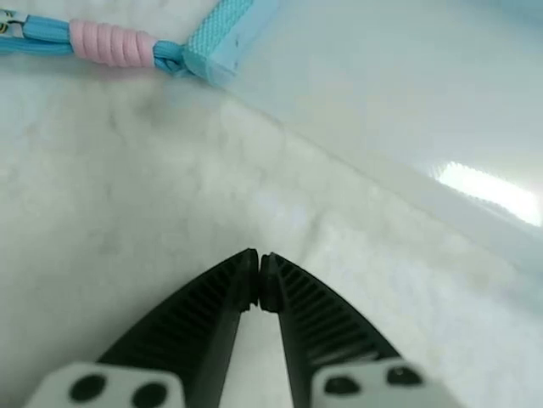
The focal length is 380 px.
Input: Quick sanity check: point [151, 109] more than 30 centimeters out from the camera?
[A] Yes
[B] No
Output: [B] No
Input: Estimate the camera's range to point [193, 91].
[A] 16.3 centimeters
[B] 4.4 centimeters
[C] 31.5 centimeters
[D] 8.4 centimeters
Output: [A] 16.3 centimeters
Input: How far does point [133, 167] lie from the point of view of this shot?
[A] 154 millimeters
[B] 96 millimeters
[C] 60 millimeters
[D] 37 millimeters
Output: [A] 154 millimeters
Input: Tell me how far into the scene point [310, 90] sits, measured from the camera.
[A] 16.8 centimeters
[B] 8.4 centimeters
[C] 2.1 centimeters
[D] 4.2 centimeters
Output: [A] 16.8 centimeters
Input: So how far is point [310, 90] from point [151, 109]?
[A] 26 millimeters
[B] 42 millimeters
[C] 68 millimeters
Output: [C] 68 millimeters
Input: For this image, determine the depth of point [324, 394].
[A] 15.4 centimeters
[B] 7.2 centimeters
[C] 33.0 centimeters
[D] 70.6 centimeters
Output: [B] 7.2 centimeters
